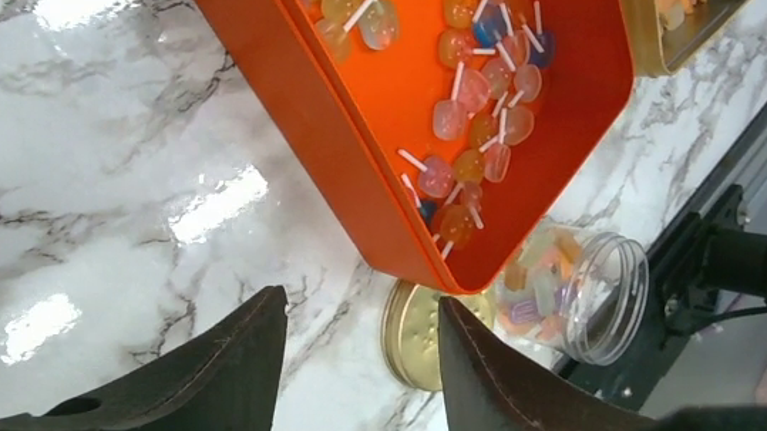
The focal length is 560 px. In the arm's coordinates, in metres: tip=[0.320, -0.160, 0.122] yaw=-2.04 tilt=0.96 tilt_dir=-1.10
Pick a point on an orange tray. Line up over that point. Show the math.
Orange tray: pixel (346, 114)
Where the gripper would land: (202, 254)
Gap right in the image ≈ 0.034 m
Gap up in the image ≈ 0.055 m
Image right, in the arm's axes = (cos(yaw), sin(yaw)) = (cos(-2.04), sin(-2.04)) = (-0.452, -0.892)
Image up, in the arm's axes = (-sin(yaw), cos(yaw)) = (0.892, -0.452)
Move = gap right × image right + gap up × image up = 0.034 × (-0.452, -0.892) + 0.055 × (0.892, -0.452) = (0.034, -0.055) m
New position = tip + move = (0.320, -0.160) + (0.034, -0.055) = (0.354, -0.215) m
Length of the move = √(0.034² + (-0.055)²) = 0.065 m
Lined up before moving (within 0.02 m)? 0.065 ≥ 0.02, so no
